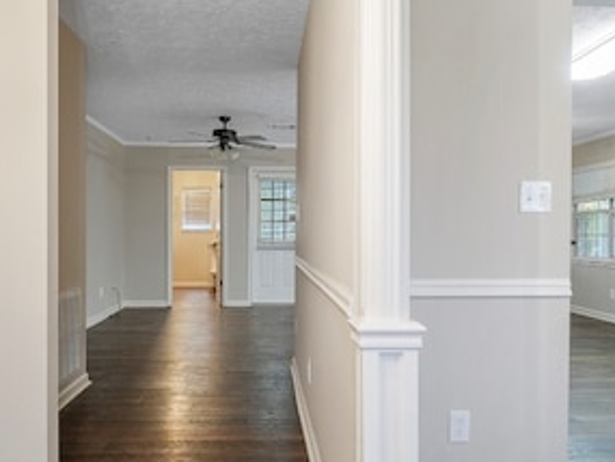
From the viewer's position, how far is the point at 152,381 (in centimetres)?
412

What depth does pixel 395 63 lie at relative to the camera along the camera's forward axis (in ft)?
4.46

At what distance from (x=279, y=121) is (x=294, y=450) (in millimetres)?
4348

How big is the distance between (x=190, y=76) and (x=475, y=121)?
9.89ft

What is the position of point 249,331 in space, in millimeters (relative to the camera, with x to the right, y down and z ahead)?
(-646, 1106, 6227)

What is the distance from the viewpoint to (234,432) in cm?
304

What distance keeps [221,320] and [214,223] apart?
4.41m

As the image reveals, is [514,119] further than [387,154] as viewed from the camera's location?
Yes

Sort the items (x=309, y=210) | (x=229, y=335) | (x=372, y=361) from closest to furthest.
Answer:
(x=372, y=361) < (x=309, y=210) < (x=229, y=335)

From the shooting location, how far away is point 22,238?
2.06m

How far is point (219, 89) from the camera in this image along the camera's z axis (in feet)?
16.5

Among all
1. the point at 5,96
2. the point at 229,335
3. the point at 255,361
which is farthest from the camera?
the point at 229,335

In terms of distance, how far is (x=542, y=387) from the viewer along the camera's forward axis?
2197 millimetres

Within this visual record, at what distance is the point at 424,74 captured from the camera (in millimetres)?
2190

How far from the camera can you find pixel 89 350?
5.15 metres

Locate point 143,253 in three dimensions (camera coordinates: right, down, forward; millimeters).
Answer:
(-2349, 331, 8100)

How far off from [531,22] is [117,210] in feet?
21.5

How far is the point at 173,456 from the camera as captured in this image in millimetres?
2696

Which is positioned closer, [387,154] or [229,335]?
[387,154]

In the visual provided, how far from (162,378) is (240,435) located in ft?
4.51

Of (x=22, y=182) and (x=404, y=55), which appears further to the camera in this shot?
(x=22, y=182)

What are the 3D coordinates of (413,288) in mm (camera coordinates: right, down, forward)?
(394, 217, 2148)

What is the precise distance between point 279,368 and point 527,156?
2.91 m
